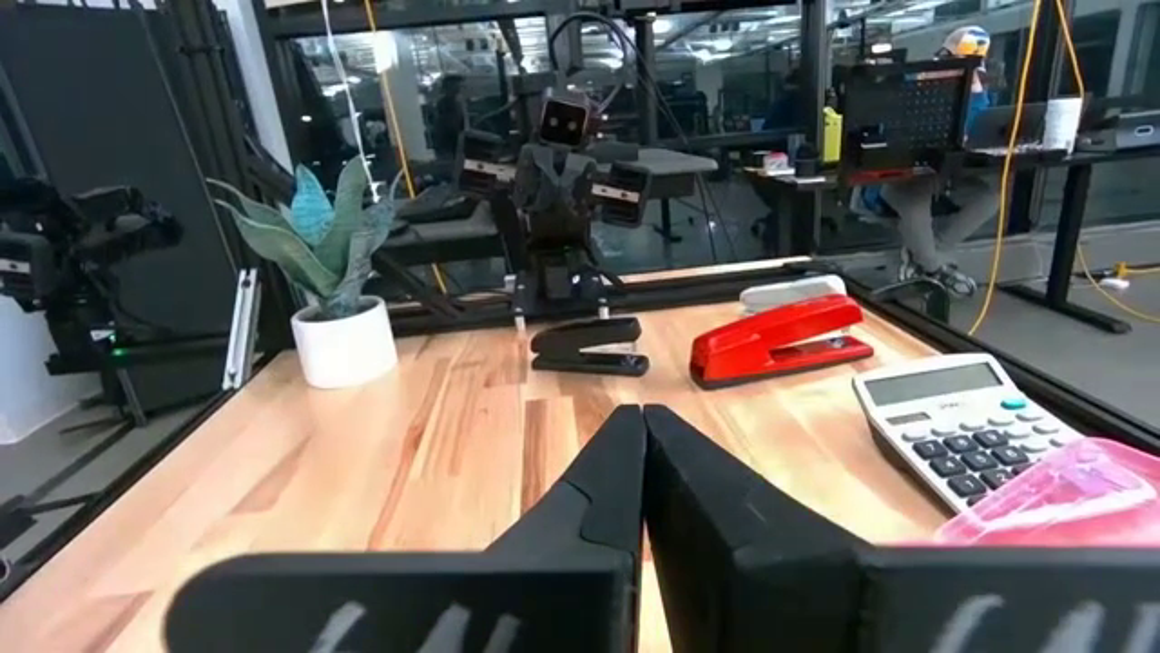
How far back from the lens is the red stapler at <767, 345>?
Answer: Approximately 54 centimetres.
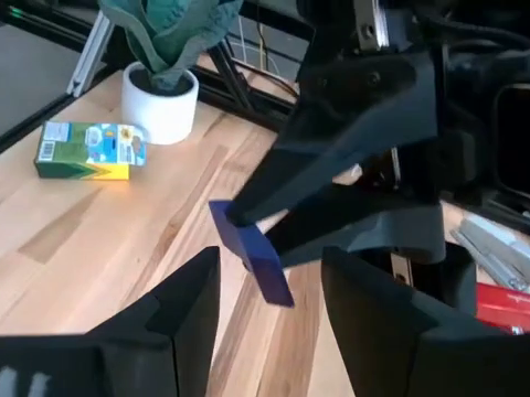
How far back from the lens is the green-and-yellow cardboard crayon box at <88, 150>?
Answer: Approximately 40 centimetres.
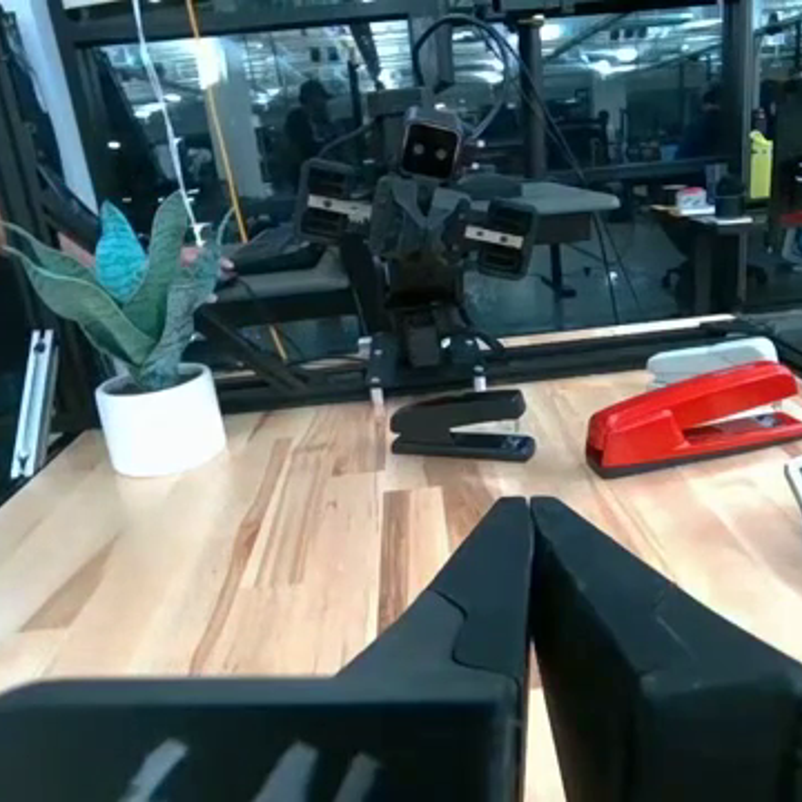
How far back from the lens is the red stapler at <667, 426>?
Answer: Approximately 53 centimetres.
